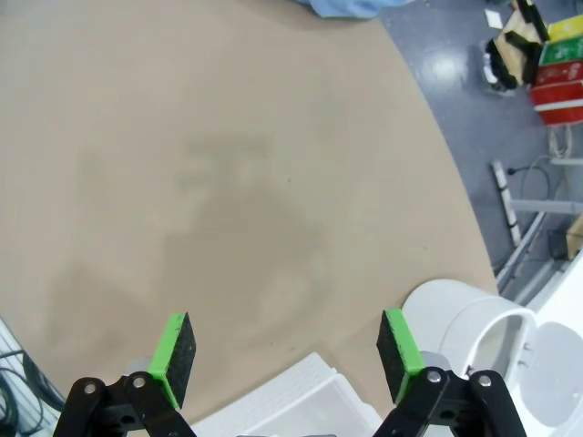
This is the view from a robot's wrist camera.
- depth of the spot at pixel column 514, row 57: 1.38 m
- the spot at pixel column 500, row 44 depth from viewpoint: 1.30 m
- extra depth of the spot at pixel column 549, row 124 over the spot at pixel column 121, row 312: 1.24 m
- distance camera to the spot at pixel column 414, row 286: 0.40 m
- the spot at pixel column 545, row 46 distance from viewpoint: 1.45 m
